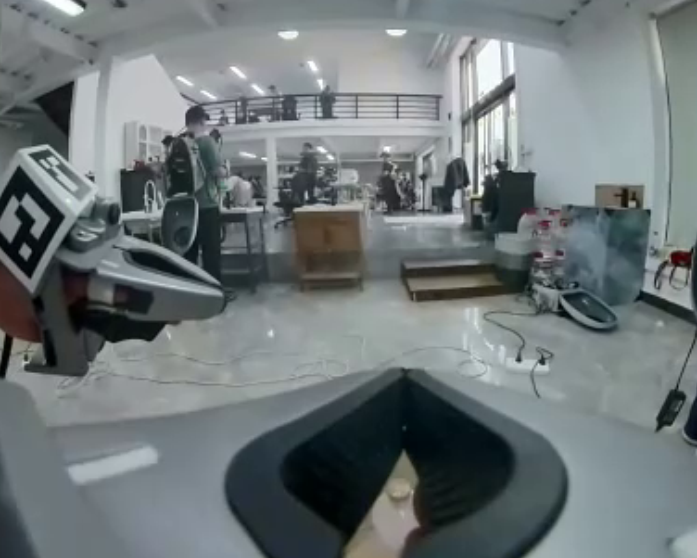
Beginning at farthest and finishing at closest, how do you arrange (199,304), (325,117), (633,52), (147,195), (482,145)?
(325,117), (482,145), (147,195), (633,52), (199,304)

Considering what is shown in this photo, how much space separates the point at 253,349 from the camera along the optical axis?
1797 mm

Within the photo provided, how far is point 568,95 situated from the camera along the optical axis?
6.663ft

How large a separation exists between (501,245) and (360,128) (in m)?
5.267

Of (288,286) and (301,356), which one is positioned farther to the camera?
(288,286)

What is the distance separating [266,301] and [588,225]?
9.204ft

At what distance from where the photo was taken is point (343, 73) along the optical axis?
5741mm

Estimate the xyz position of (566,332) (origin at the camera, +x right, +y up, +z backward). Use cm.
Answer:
(136.4, -39.6, -146.9)

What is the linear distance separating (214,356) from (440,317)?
4.967 feet

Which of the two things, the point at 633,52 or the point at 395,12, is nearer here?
the point at 633,52

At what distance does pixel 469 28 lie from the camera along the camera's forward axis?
192.3 cm

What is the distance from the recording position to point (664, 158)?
1.207 m

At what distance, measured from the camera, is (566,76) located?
77.52 inches

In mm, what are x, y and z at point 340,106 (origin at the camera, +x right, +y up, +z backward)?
(-331, 4057, -5960)

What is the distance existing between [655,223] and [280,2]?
3.979 metres

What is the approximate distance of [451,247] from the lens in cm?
279.9

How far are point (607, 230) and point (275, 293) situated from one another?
112.61 inches

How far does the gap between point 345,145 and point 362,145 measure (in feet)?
1.329

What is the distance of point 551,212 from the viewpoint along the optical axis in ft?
7.546

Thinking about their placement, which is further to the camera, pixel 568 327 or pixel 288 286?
pixel 288 286

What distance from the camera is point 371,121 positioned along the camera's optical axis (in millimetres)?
5939

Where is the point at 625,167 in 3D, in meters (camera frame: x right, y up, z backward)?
(2.336, 0.890, -1.546)

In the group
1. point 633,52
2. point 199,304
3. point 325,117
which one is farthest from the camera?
point 325,117
